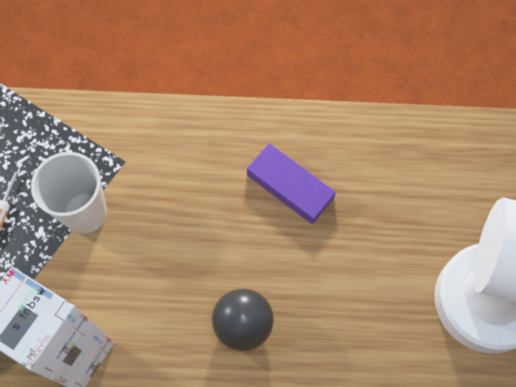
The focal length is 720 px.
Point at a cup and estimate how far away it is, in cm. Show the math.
Position in the image: (70, 191)
Edge pixels: (39, 165), (106, 212)
Size in the image = sqrt((106 - 39)^2 + (212 - 165)^2) = 82 px
Real size ≈ 9.6 cm
Distance = focal length * real size / size in the image = 720 * 9.6 / 82 = 84.3 cm
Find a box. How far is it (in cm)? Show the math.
Position in the image: (48, 332)
Edge pixels: (22, 365), (65, 300)
Size in the image = sqrt((65 - 22)^2 + (365 - 300)^2) = 78 px
Real size ≈ 6.3 cm
Distance = focal length * real size / size in the image = 720 * 6.3 / 78 = 58.2 cm
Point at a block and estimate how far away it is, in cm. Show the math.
Position in the image: (290, 183)
Edge pixels: (256, 157), (325, 209)
Size in the image = sqrt((325 - 256)^2 + (209 - 157)^2) = 86 px
Real size ≈ 10.2 cm
Distance = focal length * real size / size in the image = 720 * 10.2 / 86 = 85.4 cm
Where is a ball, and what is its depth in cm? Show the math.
Position in the image: (243, 319)
Edge pixels: (243, 289), (243, 351)
Size in the image = 351 - 289 = 62 px
Real size ≈ 6.4 cm
Distance = focal length * real size / size in the image = 720 * 6.4 / 62 = 74.3 cm
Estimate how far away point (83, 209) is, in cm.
75.6
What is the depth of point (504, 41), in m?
2.005
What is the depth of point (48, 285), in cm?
82.3
